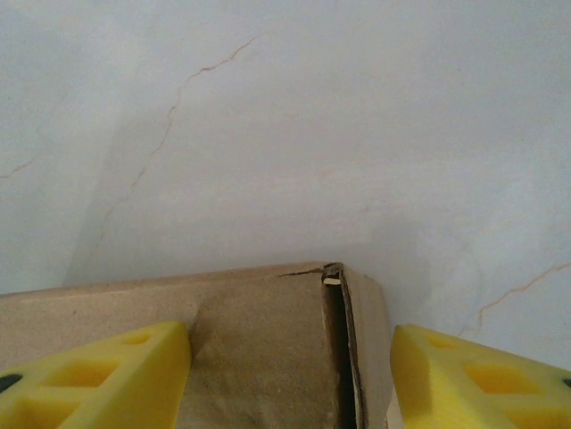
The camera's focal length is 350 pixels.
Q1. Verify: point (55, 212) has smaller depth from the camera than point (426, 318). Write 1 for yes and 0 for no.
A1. 0

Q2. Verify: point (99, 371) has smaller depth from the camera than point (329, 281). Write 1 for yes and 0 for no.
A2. 1

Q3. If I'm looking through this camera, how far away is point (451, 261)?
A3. about 8 inches

